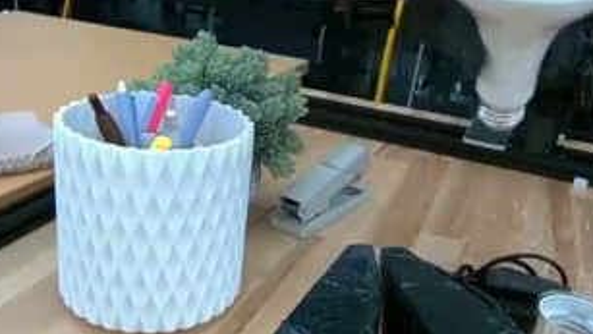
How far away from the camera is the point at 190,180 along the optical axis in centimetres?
34.0

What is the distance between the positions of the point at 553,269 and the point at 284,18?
1.843m

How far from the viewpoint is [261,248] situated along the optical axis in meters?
0.492

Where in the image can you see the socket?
(572, 325)

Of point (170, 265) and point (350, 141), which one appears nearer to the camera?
point (170, 265)

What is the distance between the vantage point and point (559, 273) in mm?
500

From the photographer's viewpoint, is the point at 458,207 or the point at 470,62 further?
the point at 458,207

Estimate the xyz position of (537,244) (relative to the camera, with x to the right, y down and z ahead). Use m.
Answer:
(0.213, 0.068, 0.549)

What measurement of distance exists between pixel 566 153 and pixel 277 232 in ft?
1.346

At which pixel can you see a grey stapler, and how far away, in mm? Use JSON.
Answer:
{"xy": [325, 186], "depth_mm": 533}

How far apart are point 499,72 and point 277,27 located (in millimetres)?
2002

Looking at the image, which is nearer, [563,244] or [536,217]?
[563,244]

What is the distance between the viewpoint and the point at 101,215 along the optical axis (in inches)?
13.48

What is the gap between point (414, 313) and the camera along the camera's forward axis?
78 mm

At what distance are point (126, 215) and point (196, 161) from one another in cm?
4.8

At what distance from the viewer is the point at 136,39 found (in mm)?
1202

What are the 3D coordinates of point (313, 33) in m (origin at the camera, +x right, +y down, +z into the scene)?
(0.063, -0.477, 2.242)

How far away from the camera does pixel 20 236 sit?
475mm

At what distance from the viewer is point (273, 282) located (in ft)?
1.469
